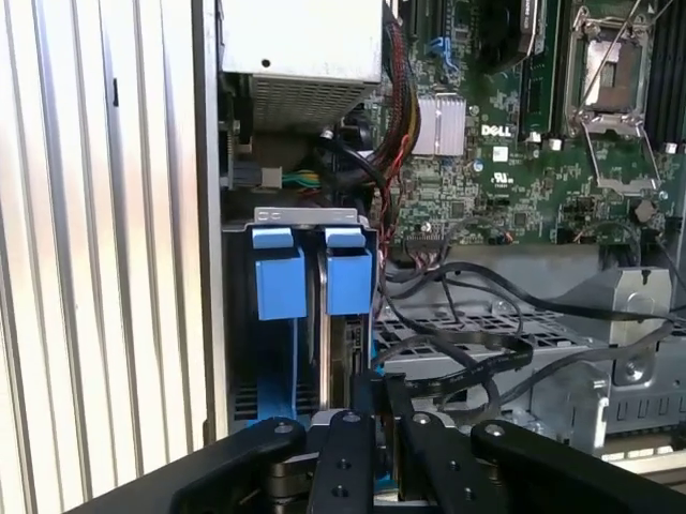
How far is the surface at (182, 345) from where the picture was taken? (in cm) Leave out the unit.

32.8

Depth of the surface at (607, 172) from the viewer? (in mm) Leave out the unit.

370

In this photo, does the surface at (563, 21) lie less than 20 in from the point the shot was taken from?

yes

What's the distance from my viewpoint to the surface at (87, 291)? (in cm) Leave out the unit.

30.8

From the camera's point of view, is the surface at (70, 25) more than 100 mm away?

yes

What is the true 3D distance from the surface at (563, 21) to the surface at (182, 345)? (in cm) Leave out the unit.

39.2

